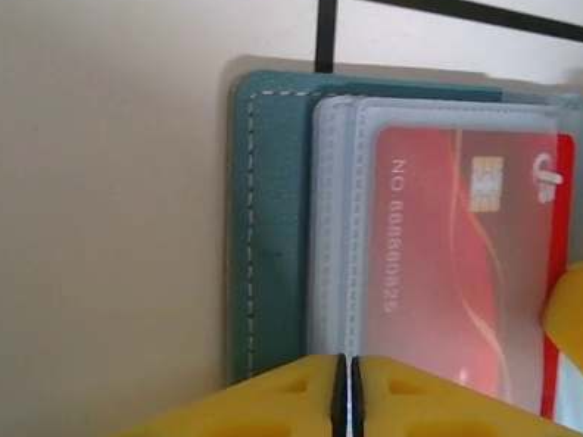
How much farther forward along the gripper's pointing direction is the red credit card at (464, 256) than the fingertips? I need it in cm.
Still 2.2 cm.
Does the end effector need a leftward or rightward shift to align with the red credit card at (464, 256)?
For the red credit card at (464, 256), it's right.
